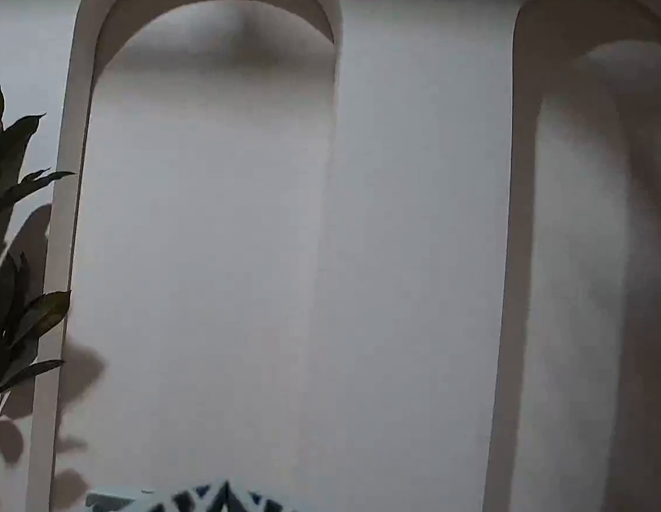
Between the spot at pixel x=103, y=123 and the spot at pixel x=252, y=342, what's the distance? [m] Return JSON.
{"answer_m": 0.87}
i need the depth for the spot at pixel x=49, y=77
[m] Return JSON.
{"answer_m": 1.59}
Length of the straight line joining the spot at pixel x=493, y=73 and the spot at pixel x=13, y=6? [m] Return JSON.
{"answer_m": 1.45}
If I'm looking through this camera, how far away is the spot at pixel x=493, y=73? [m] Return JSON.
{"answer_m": 1.71}
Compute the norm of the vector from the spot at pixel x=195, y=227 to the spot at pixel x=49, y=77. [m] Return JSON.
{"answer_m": 0.63}
